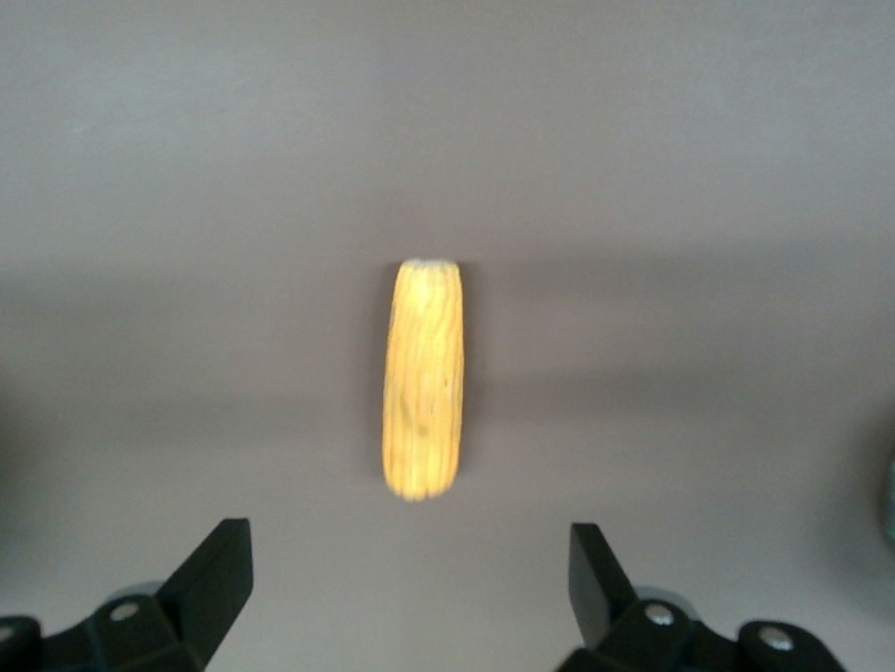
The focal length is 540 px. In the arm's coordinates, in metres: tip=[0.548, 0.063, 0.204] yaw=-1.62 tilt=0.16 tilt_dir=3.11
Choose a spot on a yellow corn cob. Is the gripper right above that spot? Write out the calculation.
Yellow corn cob: at (424, 360)
Spot straight below the gripper: (429, 365)
Error right in the picture ≈ -0.002 m
Error up in the picture ≈ 0.003 m
Picture right, in the arm's axes = (cos(yaw), sin(yaw)) = (cos(-1.62), sin(-1.62)) = (-0.049, -0.999)
Picture up, in the arm's axes = (-sin(yaw), cos(yaw)) = (0.999, -0.049)
Move = error right × picture right + error up × picture up = -0.002 × (-0.049, -0.999) + 0.003 × (0.999, -0.049) = (0.003, 0.002) m
Goal = tip + move = (0.548, 0.063) + (0.003, 0.002) = (0.551, 0.065) m
Length of the move = √(0.003² + 0.002²) = 0.004 m
Lined up (within 0.02 m)? 0.004 < 0.02, so yes
